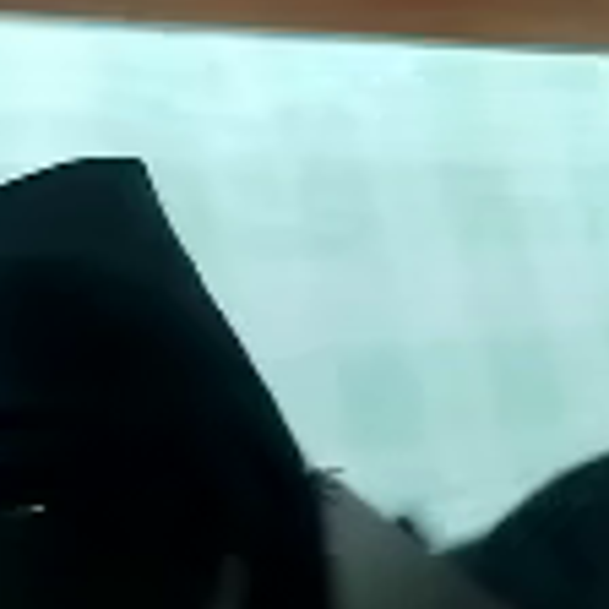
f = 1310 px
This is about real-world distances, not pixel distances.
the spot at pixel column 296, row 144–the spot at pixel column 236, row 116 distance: 0.027m
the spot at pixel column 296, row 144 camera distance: 0.514m
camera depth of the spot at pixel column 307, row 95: 0.523m
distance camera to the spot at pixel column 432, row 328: 0.524m
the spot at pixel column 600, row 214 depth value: 0.595m
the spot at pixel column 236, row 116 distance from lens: 0.502m
